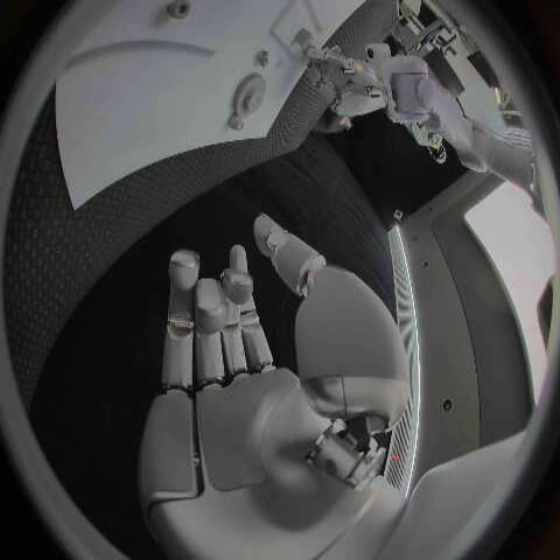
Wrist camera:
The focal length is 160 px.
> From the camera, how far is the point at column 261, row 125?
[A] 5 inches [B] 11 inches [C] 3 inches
[B] 11 inches
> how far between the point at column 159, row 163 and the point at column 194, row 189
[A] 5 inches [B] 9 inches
[A] 5 inches
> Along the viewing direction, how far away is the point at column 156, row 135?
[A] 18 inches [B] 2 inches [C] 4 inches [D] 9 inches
[C] 4 inches
